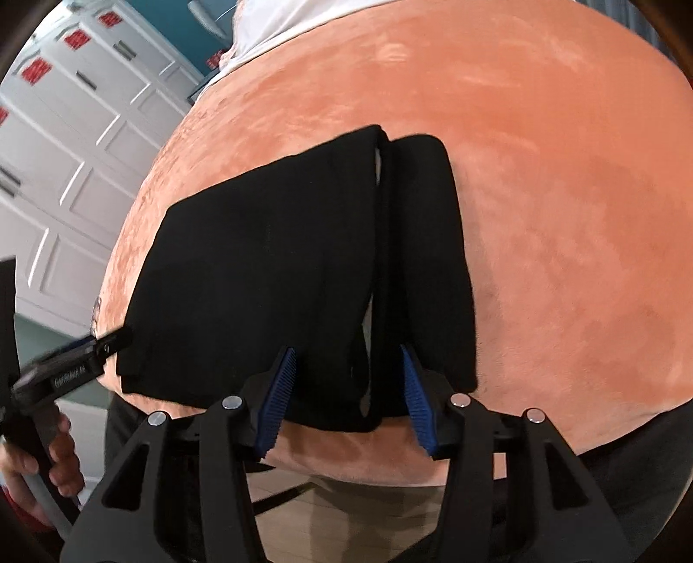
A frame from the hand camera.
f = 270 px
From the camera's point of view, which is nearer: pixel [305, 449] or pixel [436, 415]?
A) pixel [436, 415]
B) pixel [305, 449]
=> A
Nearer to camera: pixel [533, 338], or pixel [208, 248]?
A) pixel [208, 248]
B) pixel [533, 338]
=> B
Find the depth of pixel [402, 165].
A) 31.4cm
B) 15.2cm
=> B
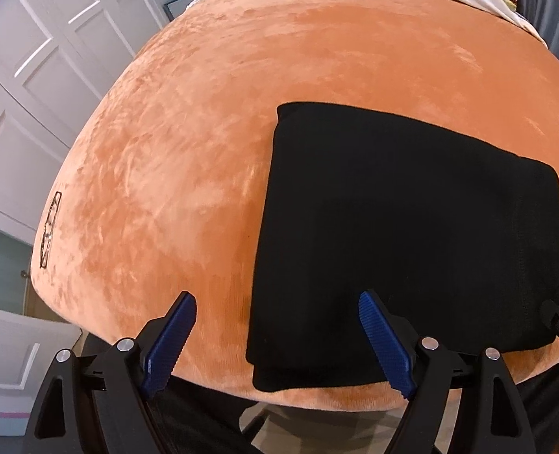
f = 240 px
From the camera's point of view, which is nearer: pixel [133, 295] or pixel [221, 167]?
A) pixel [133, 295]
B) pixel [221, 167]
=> A
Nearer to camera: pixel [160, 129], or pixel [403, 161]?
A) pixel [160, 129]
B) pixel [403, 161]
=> B
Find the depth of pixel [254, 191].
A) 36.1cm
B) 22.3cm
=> B
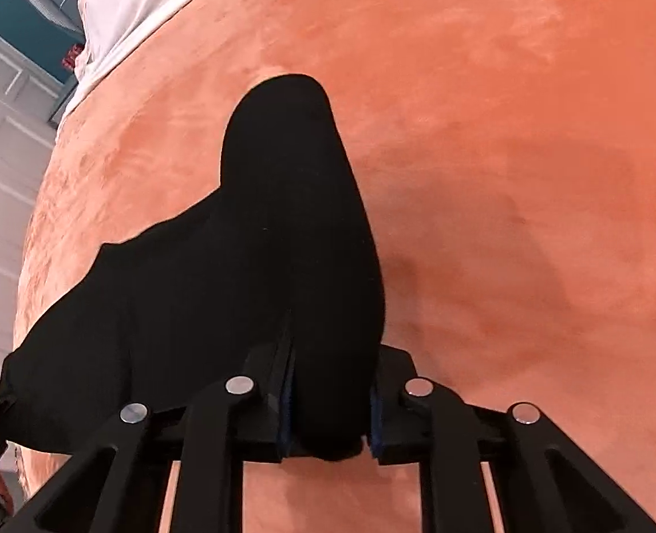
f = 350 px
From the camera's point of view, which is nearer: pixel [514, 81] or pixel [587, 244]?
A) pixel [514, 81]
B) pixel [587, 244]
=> B
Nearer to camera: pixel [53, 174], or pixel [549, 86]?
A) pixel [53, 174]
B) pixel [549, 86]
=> B
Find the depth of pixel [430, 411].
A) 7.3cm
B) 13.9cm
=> A
